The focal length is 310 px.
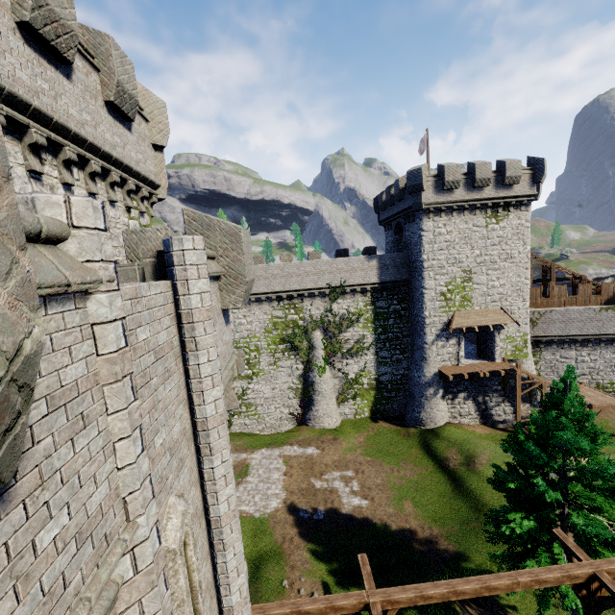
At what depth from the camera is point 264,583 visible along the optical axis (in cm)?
1560

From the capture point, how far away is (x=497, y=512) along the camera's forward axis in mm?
11781

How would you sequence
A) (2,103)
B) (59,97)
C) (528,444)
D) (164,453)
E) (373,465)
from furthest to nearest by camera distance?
(373,465)
(528,444)
(59,97)
(2,103)
(164,453)

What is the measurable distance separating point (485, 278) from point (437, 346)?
23.9 ft

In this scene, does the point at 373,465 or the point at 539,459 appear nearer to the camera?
the point at 539,459

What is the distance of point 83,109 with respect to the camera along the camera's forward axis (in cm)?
818

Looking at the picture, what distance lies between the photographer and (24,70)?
6.36m

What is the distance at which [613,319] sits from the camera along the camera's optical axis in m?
28.4

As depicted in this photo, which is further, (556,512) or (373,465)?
(373,465)

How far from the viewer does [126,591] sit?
261cm

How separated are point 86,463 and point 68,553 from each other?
20.1 inches

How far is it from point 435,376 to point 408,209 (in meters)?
15.0

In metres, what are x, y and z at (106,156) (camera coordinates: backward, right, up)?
(-9.11, -5.96, 4.48)

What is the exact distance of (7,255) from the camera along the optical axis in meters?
1.14

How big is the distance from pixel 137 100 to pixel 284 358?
23.3 m

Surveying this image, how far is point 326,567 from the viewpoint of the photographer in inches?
650

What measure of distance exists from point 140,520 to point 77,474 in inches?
36.8

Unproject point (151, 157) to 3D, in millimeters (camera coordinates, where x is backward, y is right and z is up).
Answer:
(-12258, -6225, 5995)

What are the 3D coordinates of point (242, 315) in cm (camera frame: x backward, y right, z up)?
(-2919, -616, -78)

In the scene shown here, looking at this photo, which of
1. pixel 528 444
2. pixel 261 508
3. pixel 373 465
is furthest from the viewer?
pixel 373 465

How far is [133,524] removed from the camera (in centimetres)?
261

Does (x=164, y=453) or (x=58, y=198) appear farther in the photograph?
(x=164, y=453)

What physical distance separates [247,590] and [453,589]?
554 centimetres
